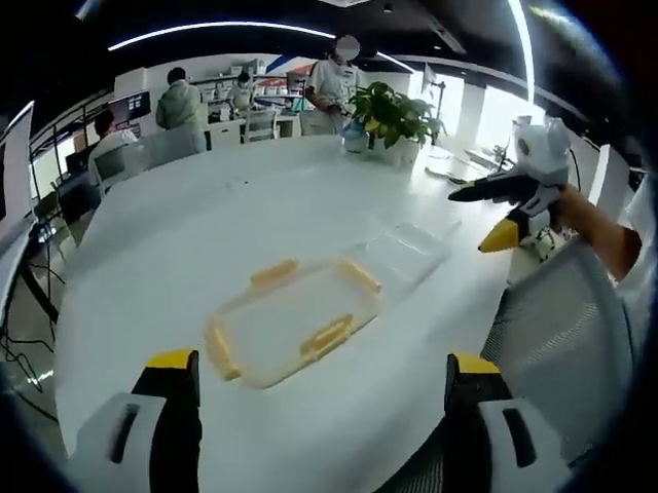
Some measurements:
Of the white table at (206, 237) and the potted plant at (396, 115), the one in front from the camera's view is the white table.
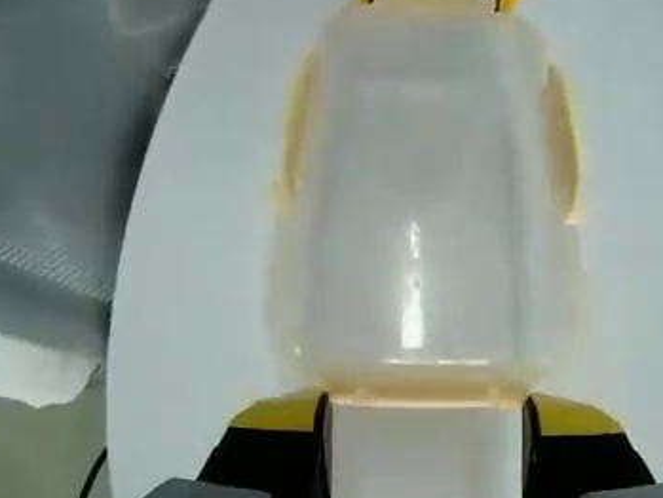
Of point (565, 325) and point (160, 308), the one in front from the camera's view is point (565, 325).
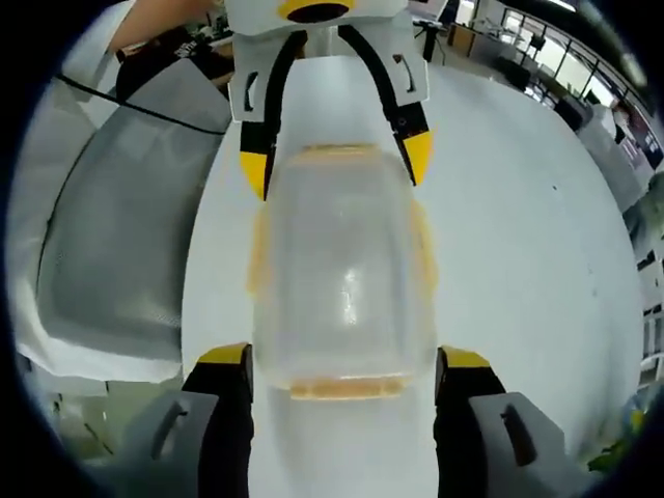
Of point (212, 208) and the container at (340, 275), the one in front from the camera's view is the container at (340, 275).
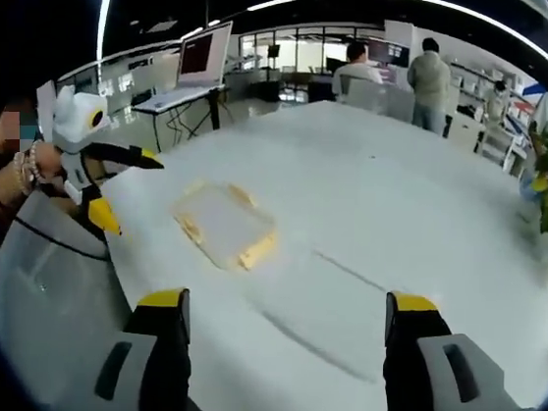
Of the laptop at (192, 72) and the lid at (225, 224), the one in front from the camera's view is the lid.
